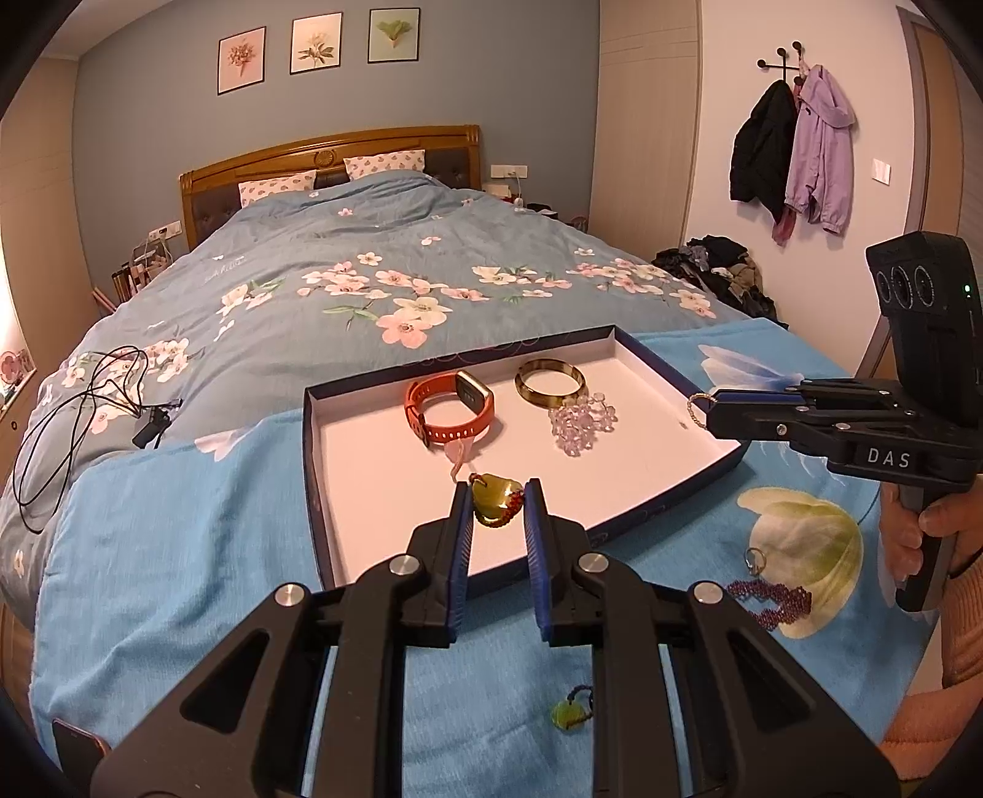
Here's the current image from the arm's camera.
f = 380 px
**Question:** Estimate the camera-relative 3D coordinates of the orange watch. Units: inches. Axes: x right, y down, z forward.
**Answer:** [-0.7, -0.1, 11.4]

**Question:** how far is the amber-green pendant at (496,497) from the camera along each axis (x right, y down, z forward)? give three numbers in inches.
**Answer:** [0.0, 1.3, 4.9]

